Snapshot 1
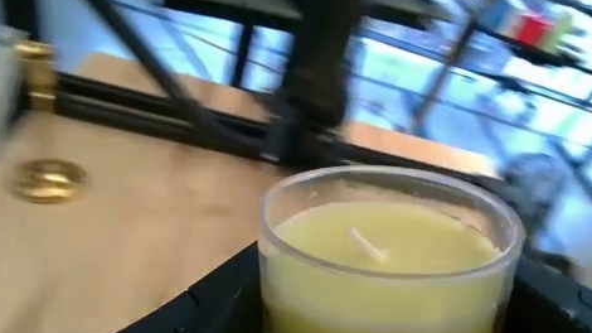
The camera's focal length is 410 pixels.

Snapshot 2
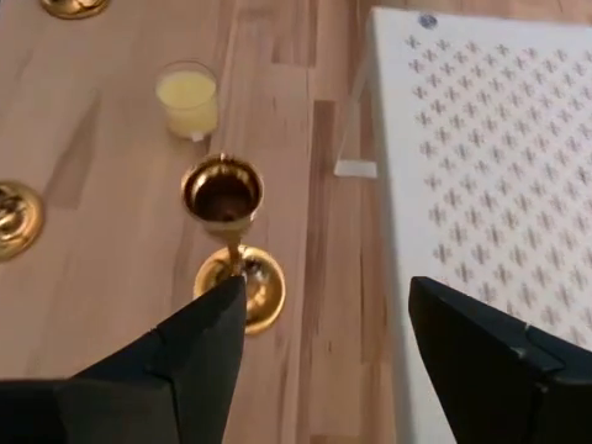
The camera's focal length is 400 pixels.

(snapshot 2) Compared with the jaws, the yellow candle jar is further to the left in the image.
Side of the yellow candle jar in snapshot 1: right.
